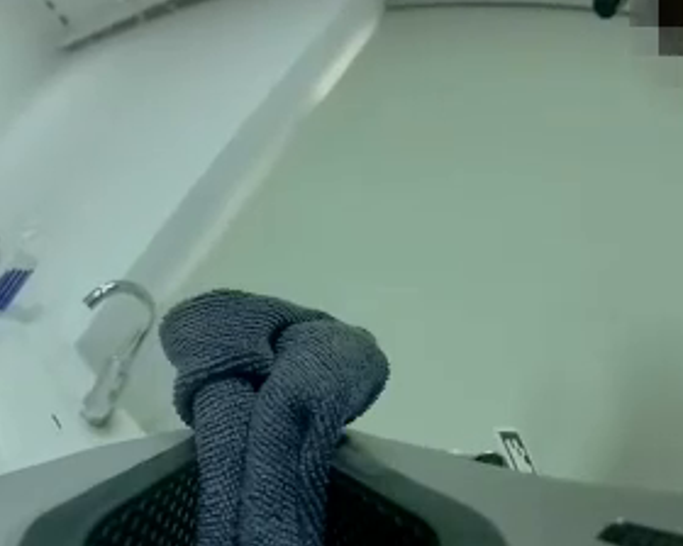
(1) Length of the straight line joining the surface at (x=1, y=449) and the surface at (x=467, y=427) in centimetres?
Solution: 87 centimeters
(2) does the surface at (x=135, y=403) exceed 200 centimeters in distance from the camera
Solution: no
(3) What's the spatial distance between the surface at (x=335, y=35) and the surface at (x=37, y=408) in centimetres?
Solution: 158 centimeters
